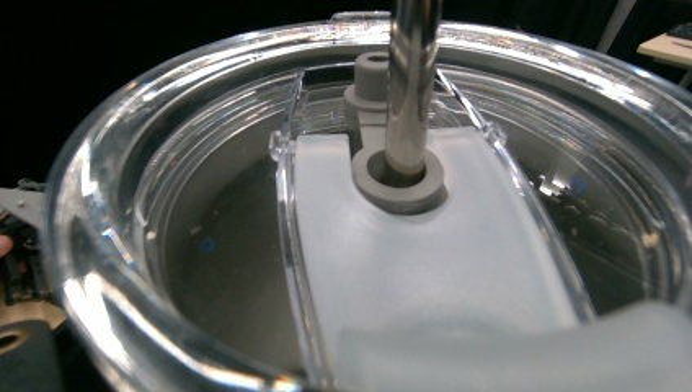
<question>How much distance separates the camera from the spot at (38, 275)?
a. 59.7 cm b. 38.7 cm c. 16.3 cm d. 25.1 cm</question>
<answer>b</answer>
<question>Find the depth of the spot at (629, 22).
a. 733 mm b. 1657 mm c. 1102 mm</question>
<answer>b</answer>
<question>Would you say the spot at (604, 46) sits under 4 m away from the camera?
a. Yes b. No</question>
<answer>a</answer>
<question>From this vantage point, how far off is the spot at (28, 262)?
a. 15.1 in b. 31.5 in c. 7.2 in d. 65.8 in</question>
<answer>a</answer>
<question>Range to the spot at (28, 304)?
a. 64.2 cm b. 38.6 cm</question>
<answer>b</answer>
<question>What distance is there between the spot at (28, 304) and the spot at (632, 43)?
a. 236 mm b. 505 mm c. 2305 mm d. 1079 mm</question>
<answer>c</answer>
